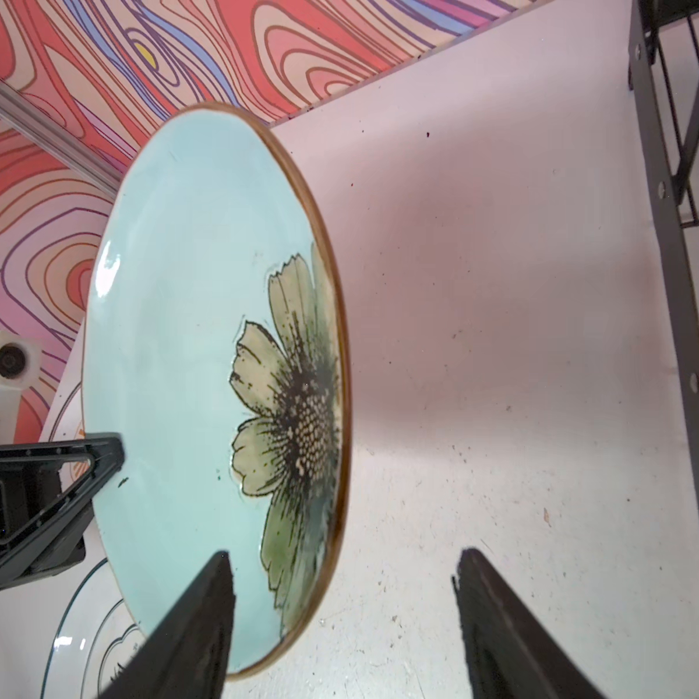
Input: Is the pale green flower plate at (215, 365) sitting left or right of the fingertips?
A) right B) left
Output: B
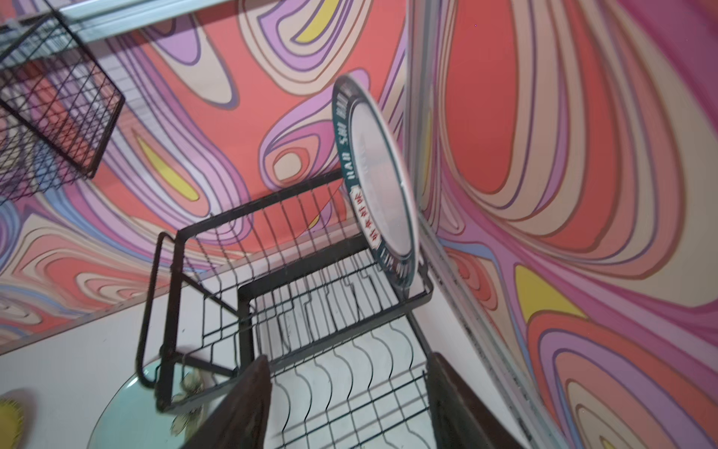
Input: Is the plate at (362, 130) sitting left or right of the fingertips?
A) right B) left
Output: A
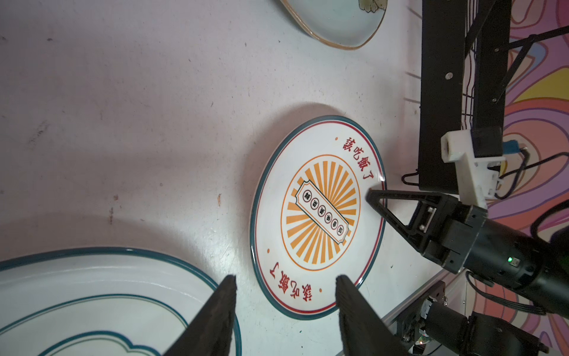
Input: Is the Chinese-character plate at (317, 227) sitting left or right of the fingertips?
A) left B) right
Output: B
